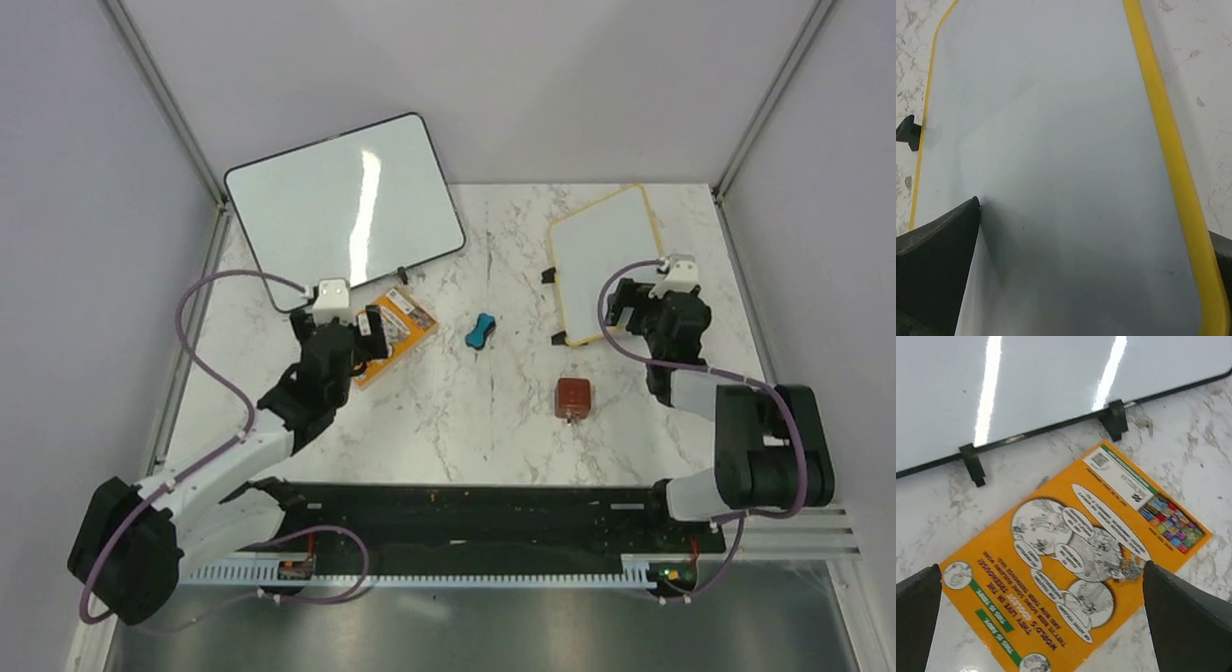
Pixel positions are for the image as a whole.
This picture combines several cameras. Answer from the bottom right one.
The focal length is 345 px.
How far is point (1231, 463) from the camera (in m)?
0.346
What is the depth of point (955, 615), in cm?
27.9
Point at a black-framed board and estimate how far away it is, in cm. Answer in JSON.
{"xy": [980, 382], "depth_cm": 29.7}
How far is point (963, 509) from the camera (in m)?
0.313
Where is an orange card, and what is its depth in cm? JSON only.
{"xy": [1076, 566], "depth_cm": 27.4}
